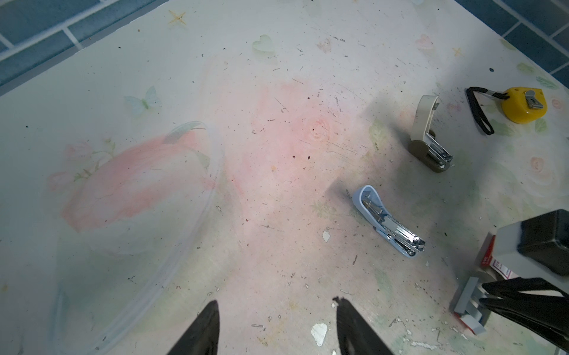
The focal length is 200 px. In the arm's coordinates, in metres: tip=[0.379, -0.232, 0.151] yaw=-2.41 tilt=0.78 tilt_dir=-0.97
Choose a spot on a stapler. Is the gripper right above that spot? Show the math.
Stapler: at (425, 148)
Going straight down, the gripper lands at: (259, 281)
Error right in the image ≈ 0.227 m
Error up in the image ≈ 0.159 m
Image right, in the arm's axes = (cos(yaw), sin(yaw)) = (cos(-2.41), sin(-2.41)) = (-0.744, -0.668)
Image up, in the arm's axes = (-sin(yaw), cos(yaw)) = (0.668, -0.744)
Move = error right × image right + error up × image up = 0.227 × (-0.744, -0.668) + 0.159 × (0.668, -0.744) = (-0.063, -0.270) m
Goal = tip + move = (0.379, -0.232) + (-0.063, -0.270) = (0.316, -0.502) m
Distance to move = √((-0.063)² + (-0.270)²) = 0.277 m
Lined up (within 0.02 m)? 0.277 ≥ 0.02, so no
